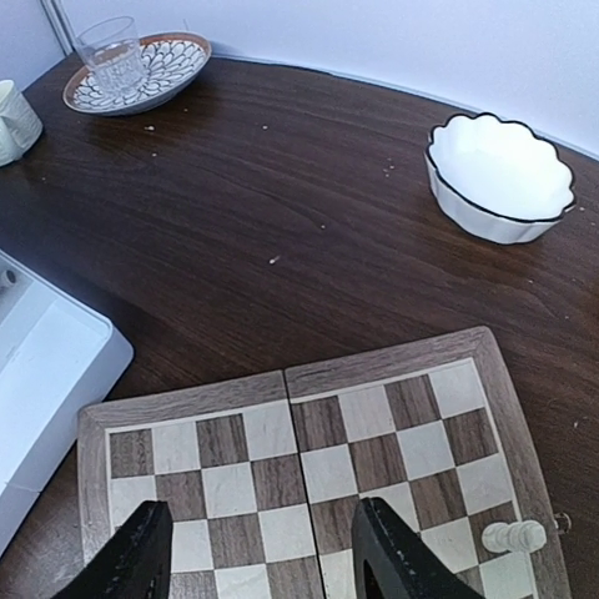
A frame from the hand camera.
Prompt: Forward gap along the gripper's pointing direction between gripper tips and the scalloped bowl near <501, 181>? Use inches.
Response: 11.5 in

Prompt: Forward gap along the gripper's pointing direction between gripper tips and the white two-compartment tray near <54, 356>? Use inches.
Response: 8.1 in

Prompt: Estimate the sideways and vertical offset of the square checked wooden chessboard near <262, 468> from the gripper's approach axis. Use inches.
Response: right: 0.1 in, down: 3.8 in

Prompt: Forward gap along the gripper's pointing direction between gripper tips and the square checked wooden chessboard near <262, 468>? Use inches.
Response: 4.3 in

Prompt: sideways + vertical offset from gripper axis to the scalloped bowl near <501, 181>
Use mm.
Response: right: 226 mm, up: 49 mm

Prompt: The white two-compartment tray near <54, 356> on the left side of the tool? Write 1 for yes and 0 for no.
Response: 1

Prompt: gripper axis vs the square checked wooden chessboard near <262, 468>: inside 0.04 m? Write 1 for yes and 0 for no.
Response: 0

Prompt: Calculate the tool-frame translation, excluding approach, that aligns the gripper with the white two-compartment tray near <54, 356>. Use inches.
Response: left: 6.5 in, down: 3.3 in

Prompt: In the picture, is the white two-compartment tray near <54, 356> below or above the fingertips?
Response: above

